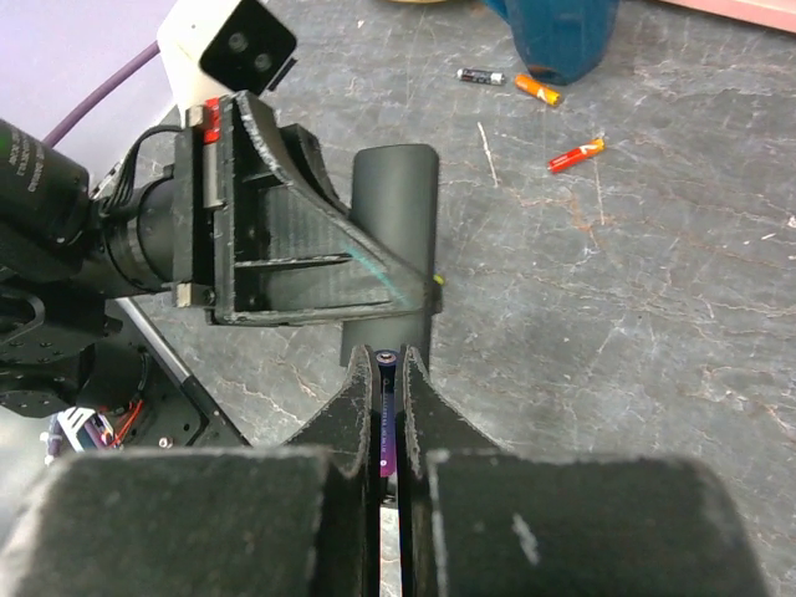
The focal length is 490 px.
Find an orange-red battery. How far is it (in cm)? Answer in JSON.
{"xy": [595, 146], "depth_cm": 37.0}
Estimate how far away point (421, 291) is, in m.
0.19
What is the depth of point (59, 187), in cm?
22.7
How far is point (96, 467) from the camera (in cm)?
3.4
